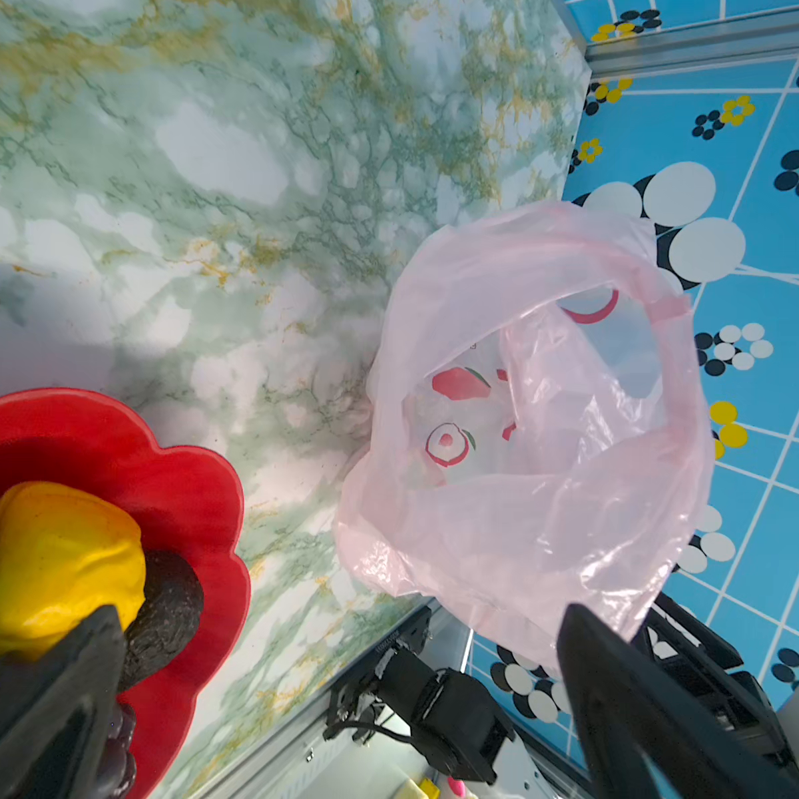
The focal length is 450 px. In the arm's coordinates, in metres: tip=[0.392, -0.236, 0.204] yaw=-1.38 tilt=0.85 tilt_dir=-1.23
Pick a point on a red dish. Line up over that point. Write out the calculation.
Red dish: pixel (68, 437)
Going straight down, the gripper lands at: (66, 414)
Offset right in the picture ≈ 0.004 m
Offset up in the picture ≈ -0.017 m
Picture right, in the arm's axes = (cos(yaw), sin(yaw)) = (cos(-1.38), sin(-1.38)) = (0.190, -0.982)
Picture up, in the arm's axes = (-sin(yaw), cos(yaw)) = (0.982, 0.190)
Move = offset right × picture right + offset up × picture up = 0.004 × (0.190, -0.982) + (-0.017) × (0.982, 0.190) = (-0.016, -0.007) m
New position = tip + move = (0.392, -0.236) + (-0.016, -0.007) = (0.376, -0.243) m
Length of the move = √((-0.016)² + (-0.007)²) = 0.017 m
Lined up to begin with (within 0.02 m)? 0.017 < 0.02, so yes
